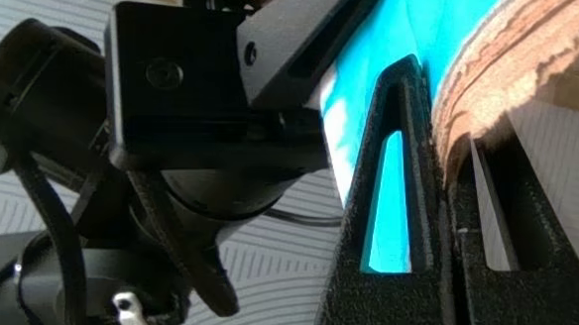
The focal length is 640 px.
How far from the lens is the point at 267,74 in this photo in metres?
0.19

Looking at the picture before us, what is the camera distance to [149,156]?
20.0 cm

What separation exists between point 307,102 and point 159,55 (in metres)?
0.05

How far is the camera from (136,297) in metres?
0.30

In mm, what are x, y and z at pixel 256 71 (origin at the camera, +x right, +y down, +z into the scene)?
(-10, -27, 193)

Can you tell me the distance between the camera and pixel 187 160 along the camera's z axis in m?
0.21

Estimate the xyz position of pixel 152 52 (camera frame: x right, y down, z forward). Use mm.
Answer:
(-42, -34, 202)

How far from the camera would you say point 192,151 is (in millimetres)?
204

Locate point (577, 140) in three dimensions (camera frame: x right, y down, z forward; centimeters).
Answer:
(40.9, -3.0, 86.6)

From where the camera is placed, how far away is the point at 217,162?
212 millimetres

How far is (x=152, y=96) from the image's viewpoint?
200 mm

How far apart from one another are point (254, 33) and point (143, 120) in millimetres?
42

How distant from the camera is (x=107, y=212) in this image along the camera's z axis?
31.0 cm

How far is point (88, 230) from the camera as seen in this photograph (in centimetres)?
31.7
